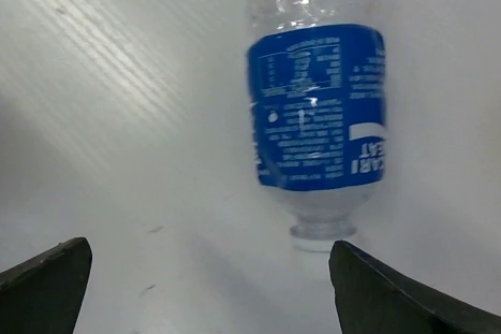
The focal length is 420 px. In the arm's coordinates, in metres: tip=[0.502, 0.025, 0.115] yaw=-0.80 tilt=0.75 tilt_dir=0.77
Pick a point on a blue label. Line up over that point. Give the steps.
Blue label: at (318, 75)
Spot straight below the gripper: (214, 209)
Offset right in the picture ≈ 0.043 m
Offset up in the picture ≈ 0.064 m
Picture right, in the arm's axes = (cos(yaw), sin(yaw)) = (cos(-0.80), sin(-0.80)) = (0.697, -0.717)
Picture up, in the arm's axes = (-sin(yaw), cos(yaw)) = (0.717, 0.697)
Move = offset right × picture right + offset up × picture up = 0.043 × (0.697, -0.717) + 0.064 × (0.717, 0.697) = (0.076, 0.014) m
Target = tip + move = (0.502, 0.025) + (0.076, 0.014) = (0.578, 0.039) m
Distance to move = √(0.076² + 0.014²) = 0.077 m
Lined up before the move (within 0.02 m)? 0.077 ≥ 0.02, so no
